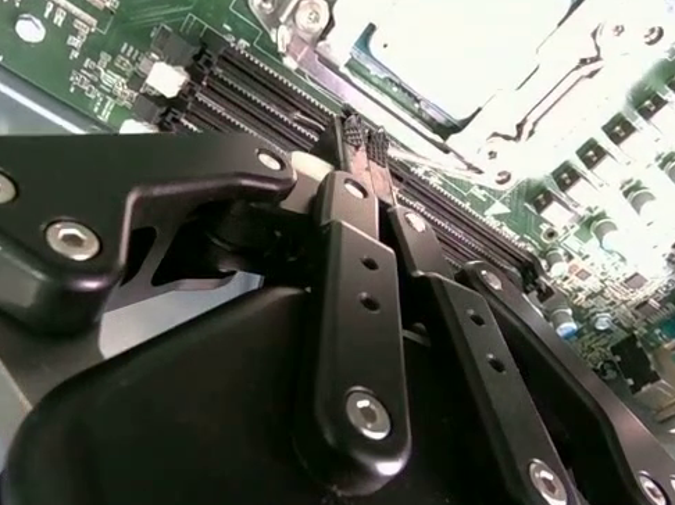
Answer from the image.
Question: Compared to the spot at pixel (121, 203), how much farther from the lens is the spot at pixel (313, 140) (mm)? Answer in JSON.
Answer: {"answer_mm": 93}

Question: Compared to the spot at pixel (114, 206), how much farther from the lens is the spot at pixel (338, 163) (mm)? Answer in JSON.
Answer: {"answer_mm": 63}

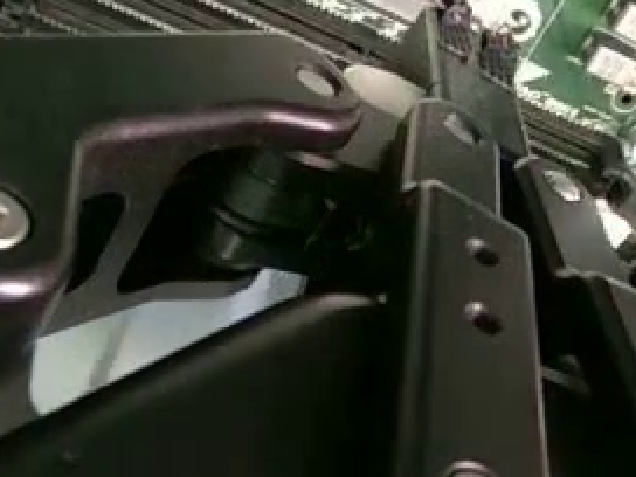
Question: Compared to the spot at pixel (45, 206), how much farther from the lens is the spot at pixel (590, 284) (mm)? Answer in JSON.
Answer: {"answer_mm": 28}

